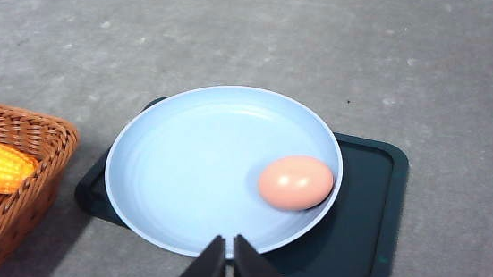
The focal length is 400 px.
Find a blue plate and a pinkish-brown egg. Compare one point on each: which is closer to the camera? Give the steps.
Blue plate: pixel (192, 169), depth ≈ 36.5 cm
Pinkish-brown egg: pixel (296, 181), depth ≈ 30.2 cm
Depths: 30.2 < 36.5
Answer: pinkish-brown egg
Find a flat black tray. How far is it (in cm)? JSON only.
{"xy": [363, 230], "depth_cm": 31.4}
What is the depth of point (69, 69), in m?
0.52
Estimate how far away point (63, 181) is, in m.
0.38
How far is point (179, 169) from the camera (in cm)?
36.5
